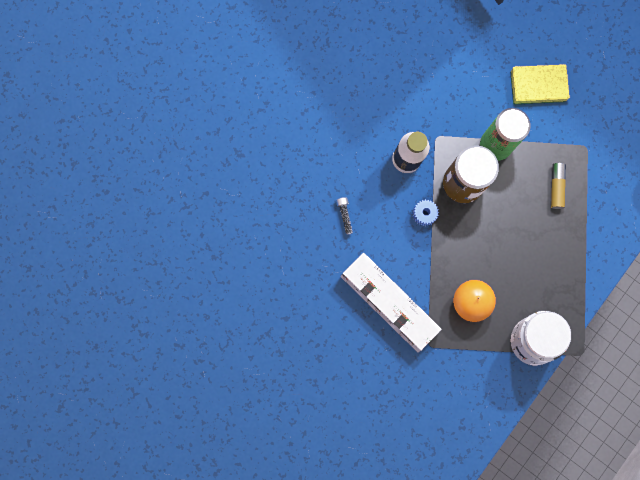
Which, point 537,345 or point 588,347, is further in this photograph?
point 588,347

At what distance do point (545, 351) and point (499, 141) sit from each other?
323 mm

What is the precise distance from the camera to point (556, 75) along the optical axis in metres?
2.40

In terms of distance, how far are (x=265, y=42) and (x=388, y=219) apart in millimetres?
342

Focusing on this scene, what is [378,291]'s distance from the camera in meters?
2.31

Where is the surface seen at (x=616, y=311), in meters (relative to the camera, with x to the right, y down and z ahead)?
(0.636, 0.153, 3.251)

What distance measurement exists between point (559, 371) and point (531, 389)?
2.949ft

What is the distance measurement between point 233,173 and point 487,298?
1.437 ft

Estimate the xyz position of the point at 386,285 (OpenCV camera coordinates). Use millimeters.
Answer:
(101, 69, 2312)

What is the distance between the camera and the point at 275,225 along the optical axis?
2351mm

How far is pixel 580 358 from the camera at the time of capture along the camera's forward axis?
3228mm

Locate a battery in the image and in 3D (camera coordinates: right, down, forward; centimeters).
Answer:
(558, 185), at (37.4, -8.5, 237.5)

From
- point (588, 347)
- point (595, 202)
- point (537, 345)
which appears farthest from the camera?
point (588, 347)

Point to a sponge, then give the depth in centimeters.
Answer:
[539, 84], 239.9 centimeters

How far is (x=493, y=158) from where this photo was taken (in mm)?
2269

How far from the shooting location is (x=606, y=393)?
10.563ft

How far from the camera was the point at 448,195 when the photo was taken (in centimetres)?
237.2

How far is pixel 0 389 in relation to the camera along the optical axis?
7.463 ft

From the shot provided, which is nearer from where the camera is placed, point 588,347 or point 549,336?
point 549,336
